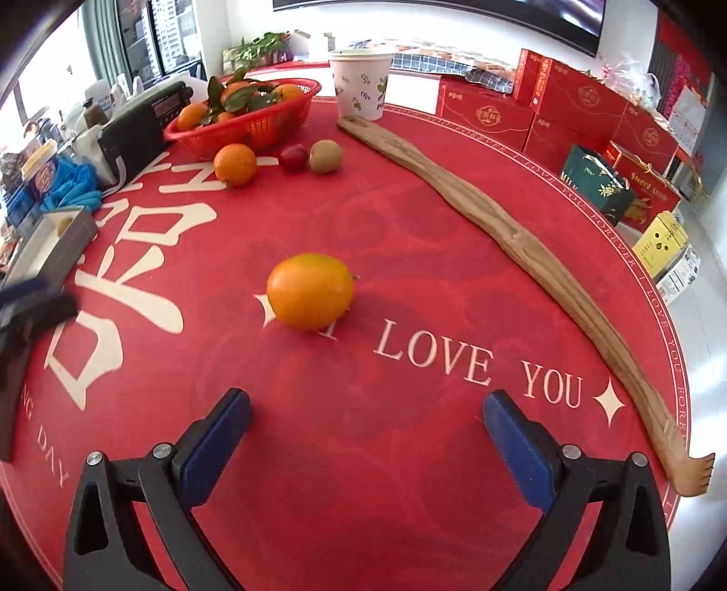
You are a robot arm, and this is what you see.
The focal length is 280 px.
Estimate how far the paper cup seen at 361,84 lies from the long wooden backscratcher seen at 523,246 in the physical scene. (Unit: m) Answer: about 0.227 metres
If I'm looking through this camera, how far away is the long wooden backscratcher seen at 523,246 (m)? Answer: about 0.151 metres
What's the range from the camera to the spot at pixel 259,439 (m)? Answer: about 0.104 metres
how far is the spot at pixel 259,439 from the spot at pixel 550,387 in real life
(Unit: m) Answer: about 0.138 metres
How far from the camera would you say the paper cup seen at 361,84 is (m)? Answer: about 0.218 metres
How far into the scene is the spot at pixel 434,311, counting from the camera (m)? Answer: about 0.136 metres
Which of the spot at pixel 428,223 and the spot at pixel 516,397 is at the front, depth-wise? Answer: the spot at pixel 516,397
What's the camera's distance to the spot at pixel 486,370 (m)? Answer: about 0.120 metres
